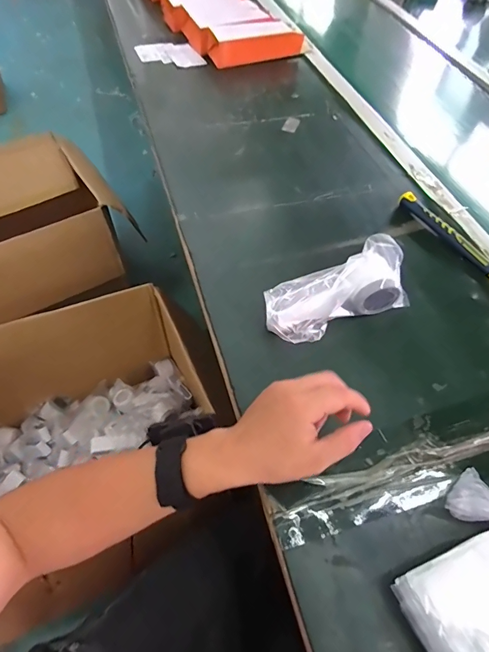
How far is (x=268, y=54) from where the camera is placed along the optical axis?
0.831 meters

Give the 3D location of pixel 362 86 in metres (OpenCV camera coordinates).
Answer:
(0.544, -1.103, 1.747)

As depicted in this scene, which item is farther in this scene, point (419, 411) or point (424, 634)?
point (419, 411)

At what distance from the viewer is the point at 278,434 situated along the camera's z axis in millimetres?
308

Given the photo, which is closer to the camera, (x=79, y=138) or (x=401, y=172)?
(x=401, y=172)

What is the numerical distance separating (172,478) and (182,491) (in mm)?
14

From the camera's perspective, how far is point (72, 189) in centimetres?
119.2

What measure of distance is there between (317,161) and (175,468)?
56.6 centimetres

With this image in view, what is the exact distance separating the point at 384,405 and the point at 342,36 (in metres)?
2.066

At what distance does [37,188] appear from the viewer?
1.167 m

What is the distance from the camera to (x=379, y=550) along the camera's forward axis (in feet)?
1.112

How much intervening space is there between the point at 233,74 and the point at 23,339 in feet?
2.419

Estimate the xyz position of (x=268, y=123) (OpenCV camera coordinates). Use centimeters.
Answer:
(4.5, -38.1, 71.4)

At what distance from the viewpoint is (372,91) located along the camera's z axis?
1775 mm

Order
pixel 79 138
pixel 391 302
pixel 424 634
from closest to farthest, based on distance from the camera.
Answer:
pixel 424 634, pixel 391 302, pixel 79 138

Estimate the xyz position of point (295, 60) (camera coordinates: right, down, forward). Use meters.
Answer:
(0.117, -0.613, 0.877)

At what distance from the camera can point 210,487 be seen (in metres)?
0.315

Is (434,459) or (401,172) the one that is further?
(401,172)

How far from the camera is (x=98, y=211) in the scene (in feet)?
3.266

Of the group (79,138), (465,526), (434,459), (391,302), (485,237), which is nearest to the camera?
(465,526)

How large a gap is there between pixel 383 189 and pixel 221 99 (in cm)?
37.3

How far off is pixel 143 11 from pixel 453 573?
52.06 inches

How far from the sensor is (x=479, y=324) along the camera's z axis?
47.8cm
